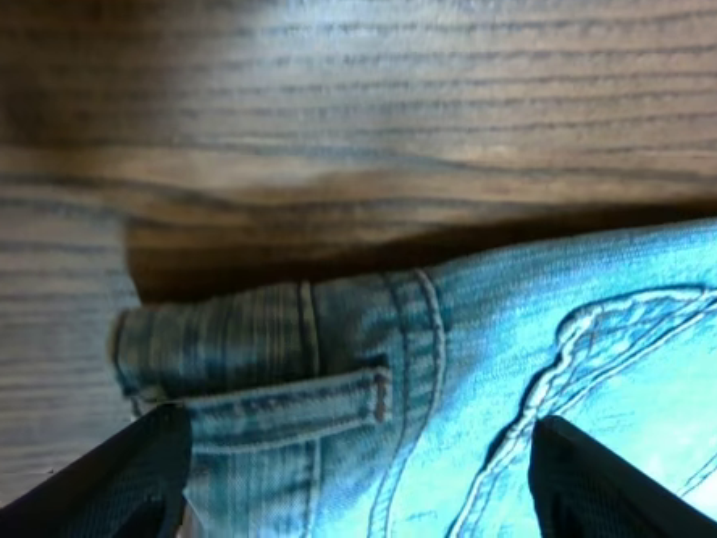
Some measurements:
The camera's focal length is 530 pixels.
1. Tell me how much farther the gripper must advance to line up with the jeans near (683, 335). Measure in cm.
Estimated 5.8 centimetres.
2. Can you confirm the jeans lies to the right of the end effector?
Yes
